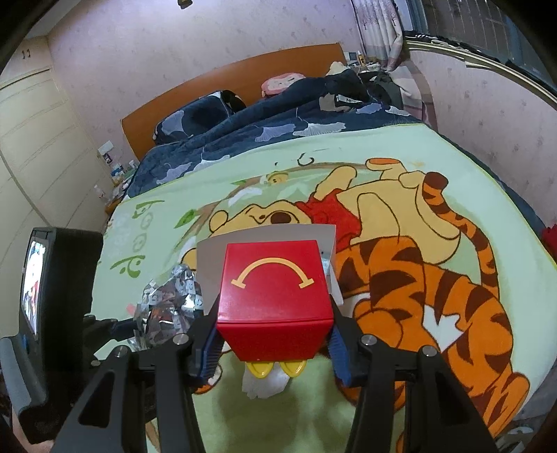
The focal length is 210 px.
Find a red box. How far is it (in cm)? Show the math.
Position in the image: (275, 312)
Endpoints: (219, 304), (329, 299)
Size in the image = sqrt((329 - 219)^2 + (304 - 299)^2) = 110 px
True size ≈ 5.0 cm
Distance = focal length * true size / size in the image = 210 * 5.0 / 110 = 9.5 cm
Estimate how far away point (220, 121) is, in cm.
135.4
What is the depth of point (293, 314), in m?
0.09
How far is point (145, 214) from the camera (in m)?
0.79
